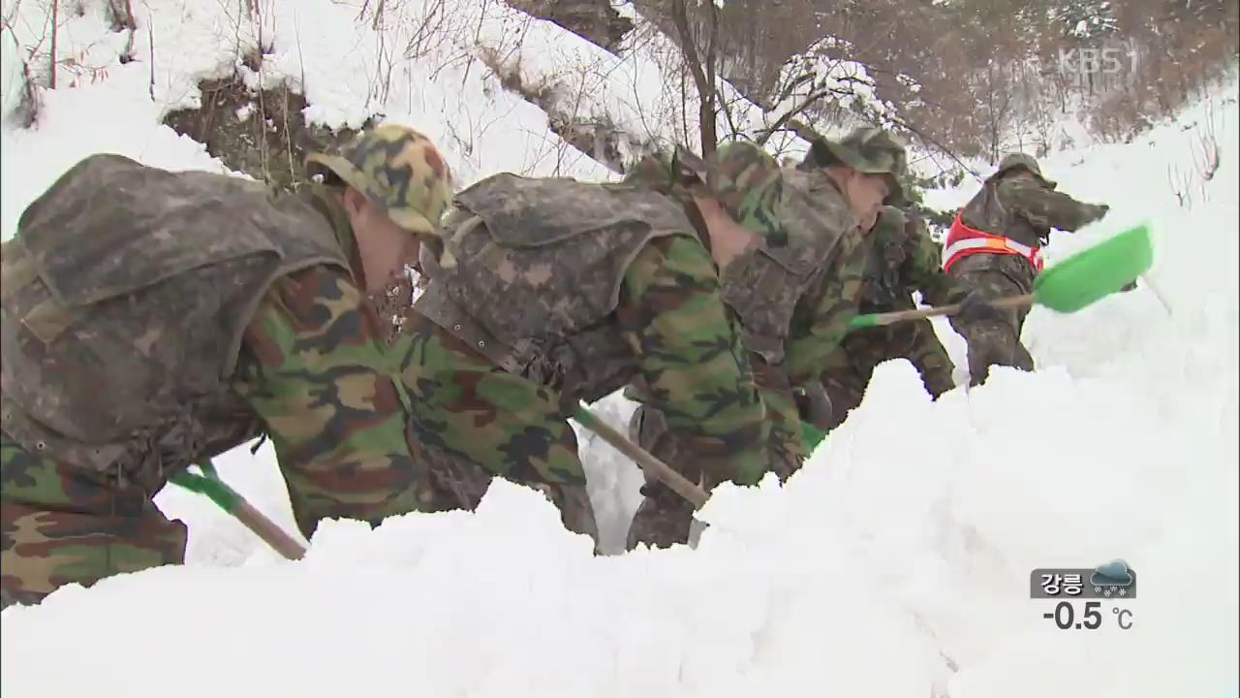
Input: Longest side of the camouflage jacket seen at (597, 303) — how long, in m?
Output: 0.680 meters
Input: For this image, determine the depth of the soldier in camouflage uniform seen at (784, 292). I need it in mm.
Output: 3124 millimeters
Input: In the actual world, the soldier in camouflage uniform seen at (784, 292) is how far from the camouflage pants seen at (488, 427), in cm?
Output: 81.3 centimeters
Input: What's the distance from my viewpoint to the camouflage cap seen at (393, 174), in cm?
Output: 208.6 centimeters
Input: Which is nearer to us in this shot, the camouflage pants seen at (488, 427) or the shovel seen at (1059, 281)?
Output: the camouflage pants
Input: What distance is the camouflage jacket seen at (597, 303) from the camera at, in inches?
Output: 99.0 inches
